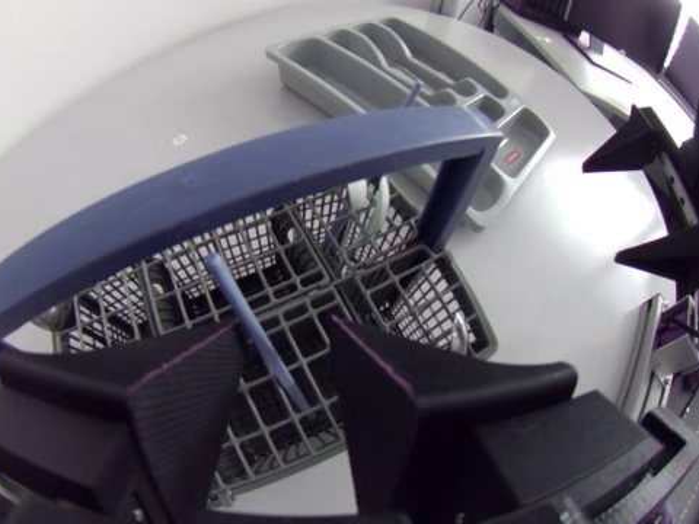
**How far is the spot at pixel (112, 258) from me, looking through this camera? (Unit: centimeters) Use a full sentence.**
The spot at pixel (112, 258) has a depth from the camera of 5.7 centimeters.

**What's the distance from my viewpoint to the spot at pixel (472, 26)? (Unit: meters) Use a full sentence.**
Relative to the camera, the spot at pixel (472, 26) sits at a depth of 0.665 meters.

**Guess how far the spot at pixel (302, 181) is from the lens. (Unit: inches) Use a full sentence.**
The spot at pixel (302, 181) has a depth from the camera of 2.8 inches.

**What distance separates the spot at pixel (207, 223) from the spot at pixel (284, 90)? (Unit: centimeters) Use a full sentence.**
As the crow flies, the spot at pixel (207, 223) to the spot at pixel (284, 90) is 42.4 centimeters.

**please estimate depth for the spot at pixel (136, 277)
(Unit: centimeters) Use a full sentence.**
The spot at pixel (136, 277) is at a depth of 15.2 centimeters.

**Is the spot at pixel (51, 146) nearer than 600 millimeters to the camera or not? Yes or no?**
Yes.

